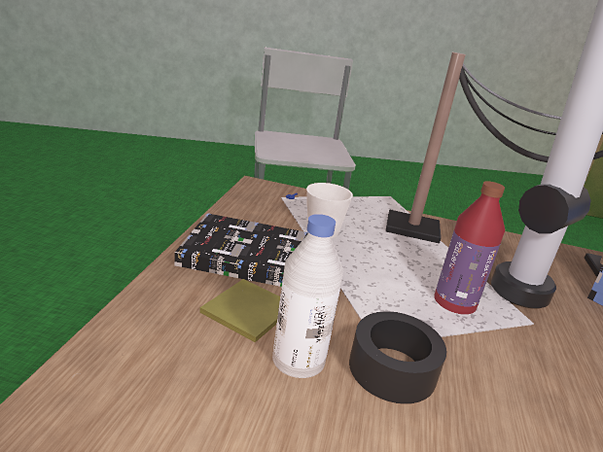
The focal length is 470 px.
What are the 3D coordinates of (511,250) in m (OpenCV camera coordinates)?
(0.430, 0.050, 0.952)

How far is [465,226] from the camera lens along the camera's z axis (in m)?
0.673

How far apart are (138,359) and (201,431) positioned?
12.9 cm

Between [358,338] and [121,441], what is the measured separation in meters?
0.273

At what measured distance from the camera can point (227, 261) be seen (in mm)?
724

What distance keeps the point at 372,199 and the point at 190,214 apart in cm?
153.7

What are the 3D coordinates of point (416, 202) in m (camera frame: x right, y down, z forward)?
(0.232, -0.047, 0.941)

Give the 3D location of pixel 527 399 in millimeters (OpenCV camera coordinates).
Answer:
(282, 216, 579)

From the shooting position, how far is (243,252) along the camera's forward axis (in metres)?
0.756

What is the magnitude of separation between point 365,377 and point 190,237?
37.5cm

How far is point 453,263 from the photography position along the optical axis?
2.300 ft

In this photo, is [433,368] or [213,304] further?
[213,304]

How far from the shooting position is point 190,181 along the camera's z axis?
2.824 metres

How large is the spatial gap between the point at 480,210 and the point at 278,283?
31.7 cm

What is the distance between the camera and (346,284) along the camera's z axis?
75.6 cm

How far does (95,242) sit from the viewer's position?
208.3 centimetres

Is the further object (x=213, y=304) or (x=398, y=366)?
(x=213, y=304)

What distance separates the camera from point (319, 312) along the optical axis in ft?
1.715

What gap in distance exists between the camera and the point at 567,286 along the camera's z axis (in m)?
0.848

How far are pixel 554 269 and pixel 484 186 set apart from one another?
0.364 m
